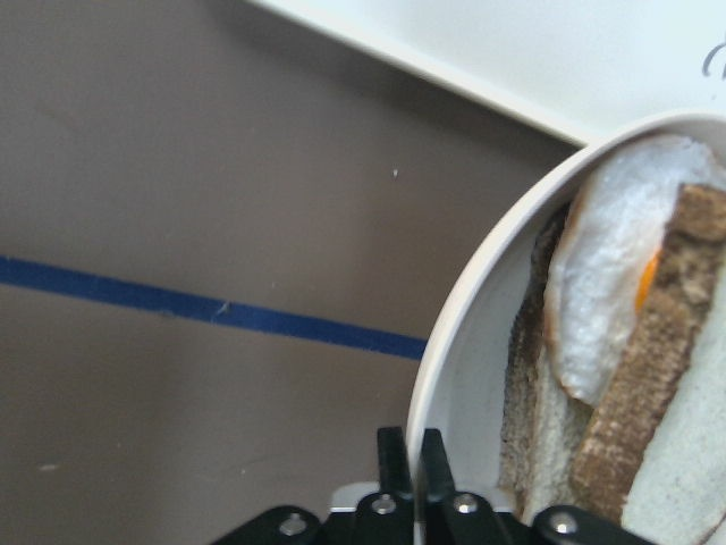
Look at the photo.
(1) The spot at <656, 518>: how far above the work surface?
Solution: ~11.2 centimetres
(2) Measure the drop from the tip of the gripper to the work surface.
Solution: ~9.8 centimetres
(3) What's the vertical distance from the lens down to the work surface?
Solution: ~23.4 centimetres
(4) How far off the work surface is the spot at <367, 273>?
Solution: ~0.0 centimetres
